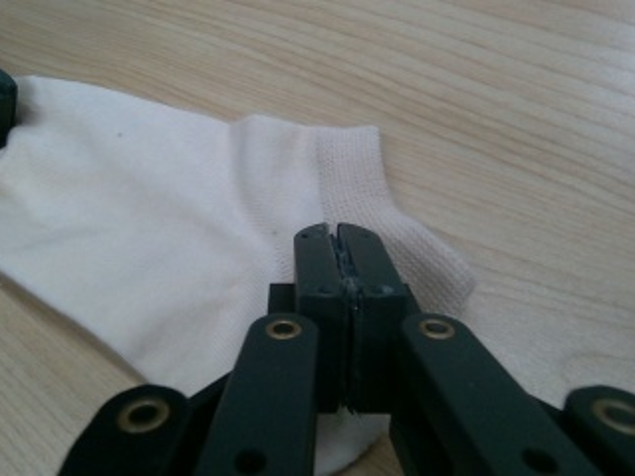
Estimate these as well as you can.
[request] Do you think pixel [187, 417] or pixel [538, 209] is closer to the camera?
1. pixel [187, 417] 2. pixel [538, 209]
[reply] 1
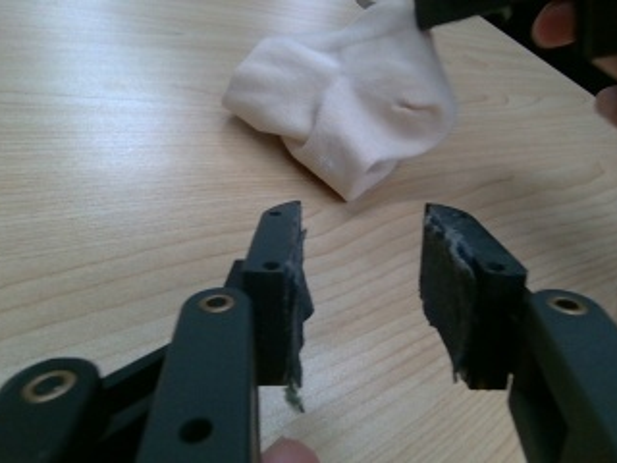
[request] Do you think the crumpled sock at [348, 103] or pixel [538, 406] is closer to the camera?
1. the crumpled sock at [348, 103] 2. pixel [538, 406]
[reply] 2
